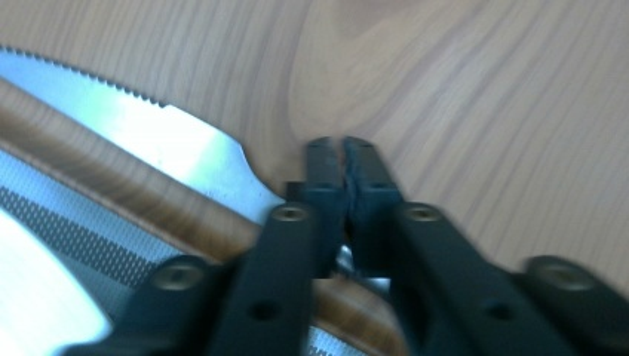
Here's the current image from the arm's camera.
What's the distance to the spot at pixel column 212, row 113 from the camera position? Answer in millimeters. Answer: 108
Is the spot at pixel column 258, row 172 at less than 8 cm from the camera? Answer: No
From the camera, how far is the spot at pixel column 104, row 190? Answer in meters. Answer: 0.100
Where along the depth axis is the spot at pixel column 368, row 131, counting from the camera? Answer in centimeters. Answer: 11.0
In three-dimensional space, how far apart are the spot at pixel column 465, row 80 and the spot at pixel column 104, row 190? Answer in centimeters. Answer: 12.5
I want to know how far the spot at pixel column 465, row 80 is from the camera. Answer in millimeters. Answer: 112
